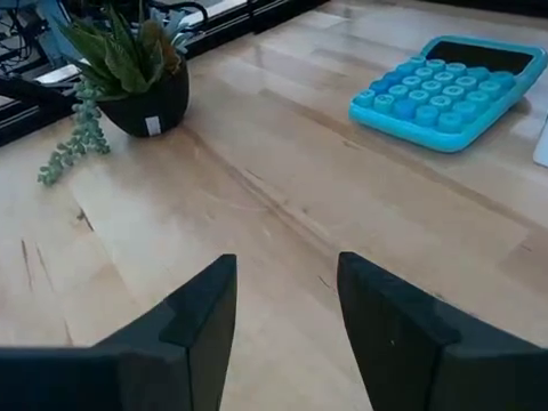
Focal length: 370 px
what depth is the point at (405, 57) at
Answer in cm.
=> 42.6cm.
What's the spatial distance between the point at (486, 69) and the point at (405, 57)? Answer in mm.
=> 115mm.
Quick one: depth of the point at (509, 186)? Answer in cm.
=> 26.3cm.
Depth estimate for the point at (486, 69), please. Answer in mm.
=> 328mm.
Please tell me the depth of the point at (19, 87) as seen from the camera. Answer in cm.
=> 40.5cm.
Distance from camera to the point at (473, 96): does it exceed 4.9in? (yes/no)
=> Yes.
